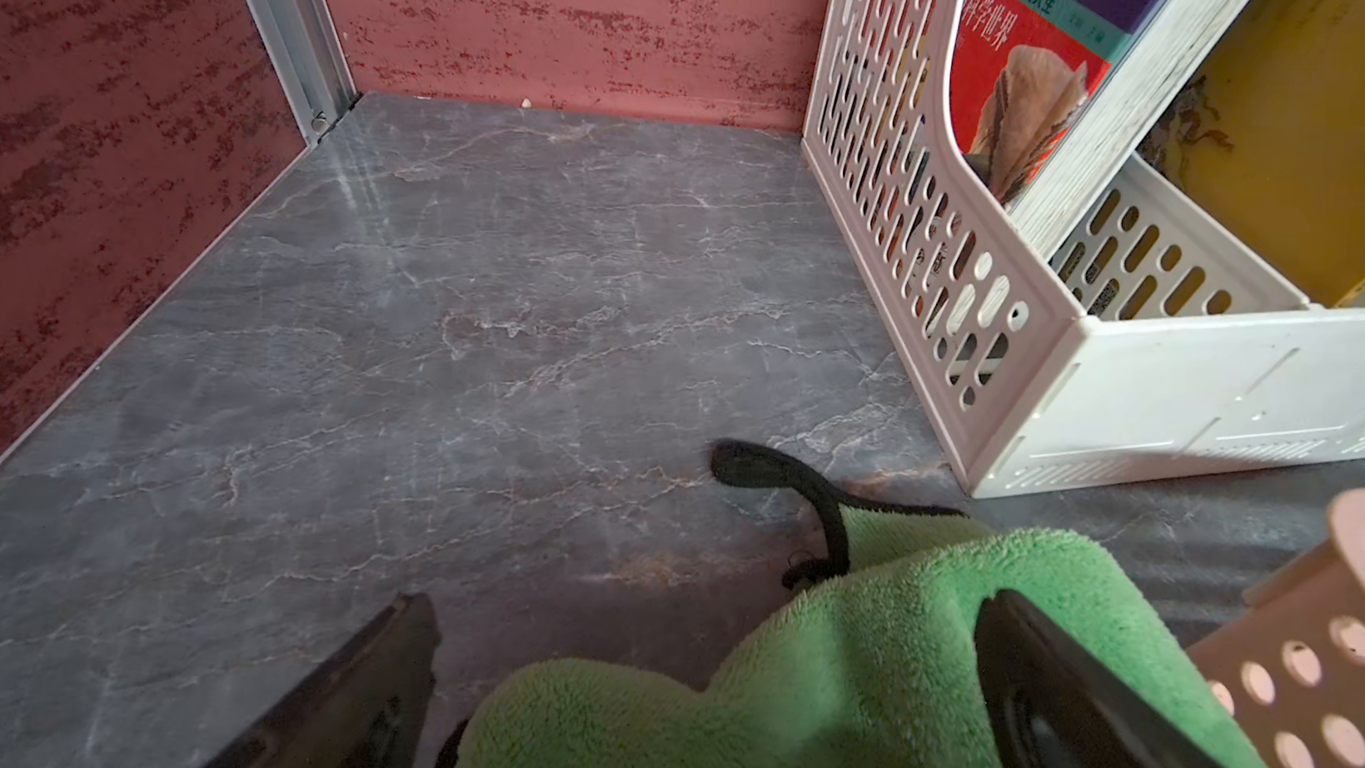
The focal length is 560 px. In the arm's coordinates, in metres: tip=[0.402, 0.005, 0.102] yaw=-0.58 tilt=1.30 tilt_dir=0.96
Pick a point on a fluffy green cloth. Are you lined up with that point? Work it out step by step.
Fluffy green cloth: at (592, 734)
Spot straight below the gripper: (687, 708)
Offset right in the image ≈ -0.021 m
Offset up in the image ≈ -0.004 m
Image right, in the arm's axes = (cos(yaw), sin(yaw)) = (cos(-0.58), sin(-0.58)) = (0.836, -0.548)
Image up, in the arm's axes = (-sin(yaw), cos(yaw)) = (0.548, 0.836)
Move = offset right · image right + offset up · image up = -0.021 · (0.836, -0.548) + (-0.004) · (0.548, 0.836) = (-0.020, 0.008) m
Target = tip + move = (0.402, 0.005) + (-0.020, 0.008) = (0.382, 0.013) m
Distance to move = √((-0.020)² + 0.008²) = 0.022 m
Lined up (within 0.02 m)? 0.022 ≥ 0.02, so no
